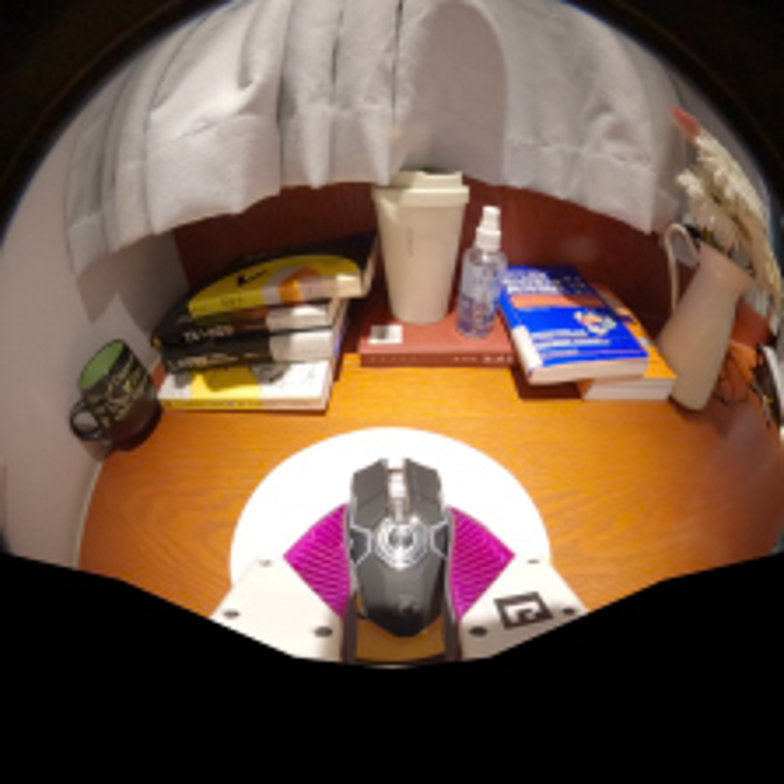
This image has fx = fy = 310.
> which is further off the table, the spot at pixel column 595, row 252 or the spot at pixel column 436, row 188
the spot at pixel column 436, row 188
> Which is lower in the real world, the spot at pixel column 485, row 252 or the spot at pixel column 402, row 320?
the spot at pixel column 402, row 320
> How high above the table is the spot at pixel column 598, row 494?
~0.0 cm
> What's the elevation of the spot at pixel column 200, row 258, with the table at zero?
~9.8 cm
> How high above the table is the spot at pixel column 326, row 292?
~8.5 cm
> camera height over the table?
~21.5 cm
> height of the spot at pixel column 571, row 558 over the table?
~0.0 cm
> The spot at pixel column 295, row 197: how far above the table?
~15.9 cm
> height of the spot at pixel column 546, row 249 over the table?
~8.3 cm
